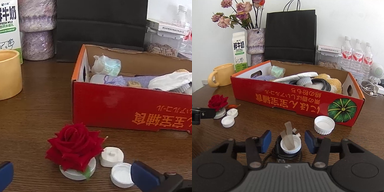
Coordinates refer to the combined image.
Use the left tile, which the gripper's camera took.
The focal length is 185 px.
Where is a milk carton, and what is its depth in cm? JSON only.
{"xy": [5, 24], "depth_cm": 42.7}
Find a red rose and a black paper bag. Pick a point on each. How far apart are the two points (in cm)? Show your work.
Red rose: at (75, 147), depth ≈ 18.0 cm
Black paper bag: at (102, 9), depth ≈ 44.6 cm
Difference across the image ≈ 33.9 cm
Depth difference = 44.6 − 18.0 = 26.6 cm
Total distance = √(difference across the image² + depth difference²) = √(33.9² + 26.6²) = 43.1 cm
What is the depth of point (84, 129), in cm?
19.4
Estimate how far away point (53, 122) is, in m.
0.282
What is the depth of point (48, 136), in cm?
25.5
